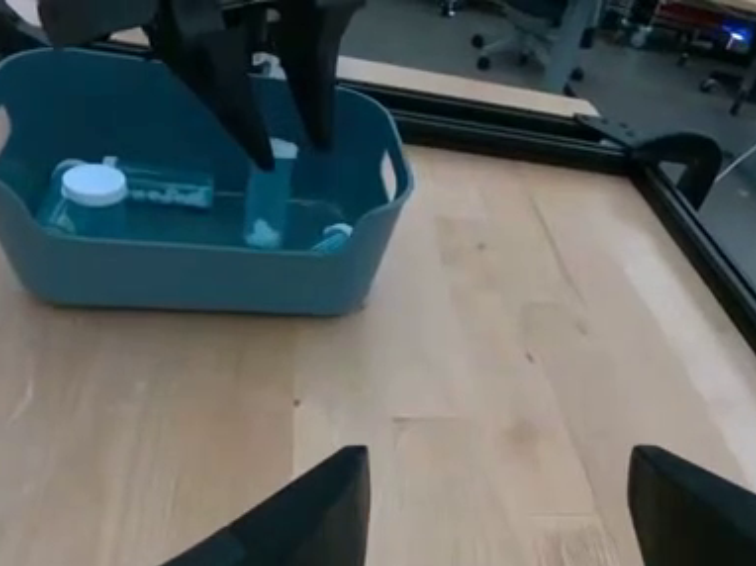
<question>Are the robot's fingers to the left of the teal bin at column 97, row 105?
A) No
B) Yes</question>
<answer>A</answer>
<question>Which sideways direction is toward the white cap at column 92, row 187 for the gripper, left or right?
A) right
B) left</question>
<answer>B</answer>
